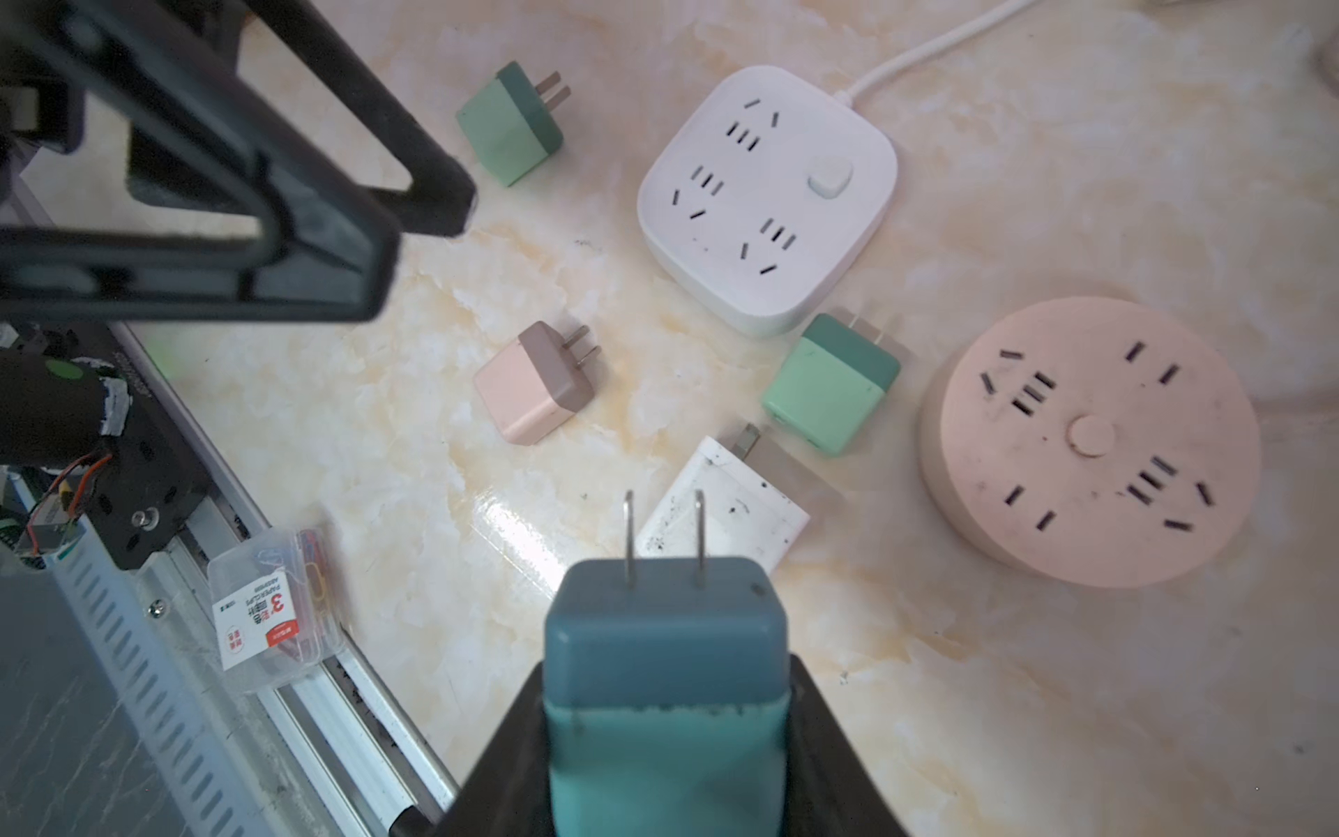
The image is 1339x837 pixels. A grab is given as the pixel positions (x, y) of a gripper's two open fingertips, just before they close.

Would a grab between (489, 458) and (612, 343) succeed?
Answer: Yes

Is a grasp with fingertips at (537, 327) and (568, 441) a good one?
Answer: Yes

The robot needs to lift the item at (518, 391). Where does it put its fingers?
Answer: [[520, 474], [557, 308]]

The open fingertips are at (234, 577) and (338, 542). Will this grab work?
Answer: Yes

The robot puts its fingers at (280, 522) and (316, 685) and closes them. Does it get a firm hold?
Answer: Yes

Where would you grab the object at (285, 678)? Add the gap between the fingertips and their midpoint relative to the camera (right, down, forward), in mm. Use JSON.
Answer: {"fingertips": [[285, 697], [296, 515]], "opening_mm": 90, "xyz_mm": [-206, 94, 257]}

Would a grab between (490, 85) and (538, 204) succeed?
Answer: Yes

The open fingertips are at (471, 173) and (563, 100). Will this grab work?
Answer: Yes

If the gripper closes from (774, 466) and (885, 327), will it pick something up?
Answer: Yes

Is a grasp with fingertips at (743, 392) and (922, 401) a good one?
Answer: No

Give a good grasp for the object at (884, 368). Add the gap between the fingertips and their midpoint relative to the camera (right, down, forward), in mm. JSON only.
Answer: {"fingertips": [[762, 435], [881, 342]], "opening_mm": 67, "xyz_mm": [71, -13, 215]}

